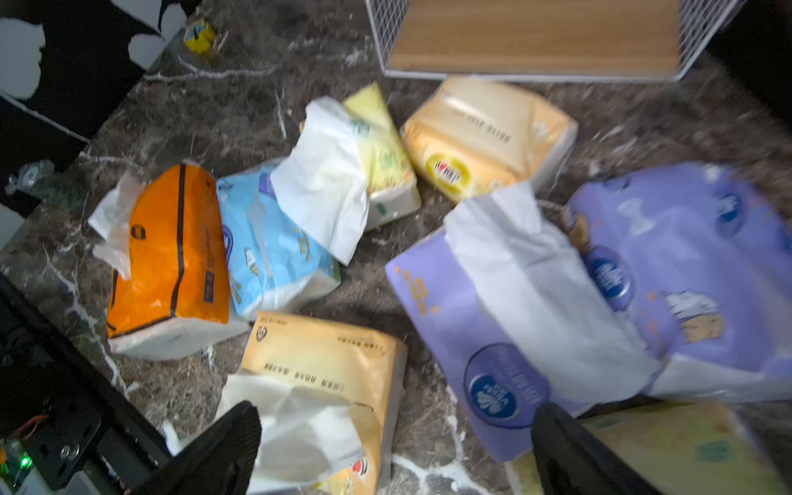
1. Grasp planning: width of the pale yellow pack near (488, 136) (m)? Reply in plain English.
Maybe 0.127 m.
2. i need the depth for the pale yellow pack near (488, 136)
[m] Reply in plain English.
That's 0.226 m.
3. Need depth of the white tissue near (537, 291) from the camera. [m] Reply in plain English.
Looks like 0.151 m.
